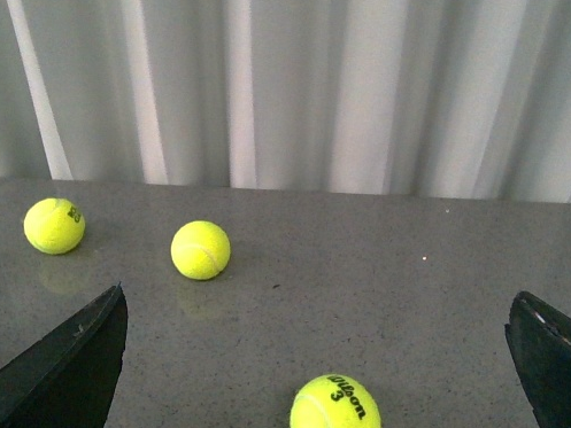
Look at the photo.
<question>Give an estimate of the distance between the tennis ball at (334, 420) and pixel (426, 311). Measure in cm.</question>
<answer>22.1 centimetres</answer>
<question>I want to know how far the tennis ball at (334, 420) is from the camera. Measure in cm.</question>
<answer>32.4 centimetres</answer>
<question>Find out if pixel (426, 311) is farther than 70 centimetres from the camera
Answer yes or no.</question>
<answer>No</answer>
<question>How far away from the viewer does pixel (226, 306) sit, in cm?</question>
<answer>50.0 centimetres</answer>
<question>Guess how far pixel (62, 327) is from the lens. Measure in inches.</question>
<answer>3.3 inches</answer>
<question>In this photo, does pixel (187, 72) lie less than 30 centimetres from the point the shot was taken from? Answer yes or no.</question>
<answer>No</answer>
